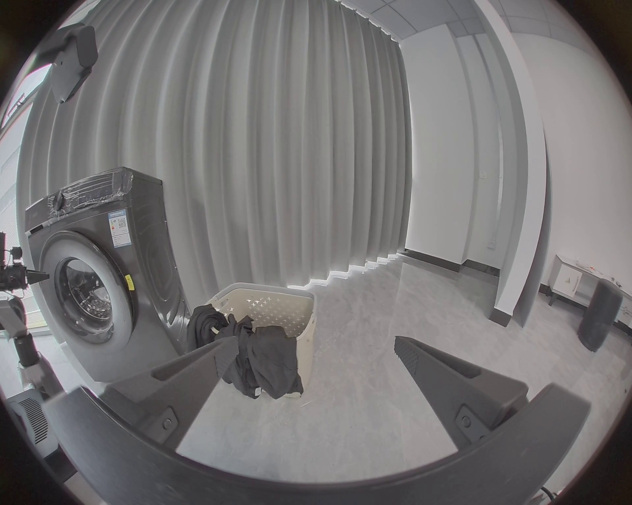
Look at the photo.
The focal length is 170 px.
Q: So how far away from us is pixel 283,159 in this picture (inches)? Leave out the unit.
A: 38.1
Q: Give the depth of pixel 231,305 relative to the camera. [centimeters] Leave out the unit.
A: 64.6
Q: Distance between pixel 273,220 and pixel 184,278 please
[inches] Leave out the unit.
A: 24.8
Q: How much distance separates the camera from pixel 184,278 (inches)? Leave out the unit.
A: 31.9
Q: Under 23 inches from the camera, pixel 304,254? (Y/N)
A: N
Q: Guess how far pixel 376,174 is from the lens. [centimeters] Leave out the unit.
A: 143.0
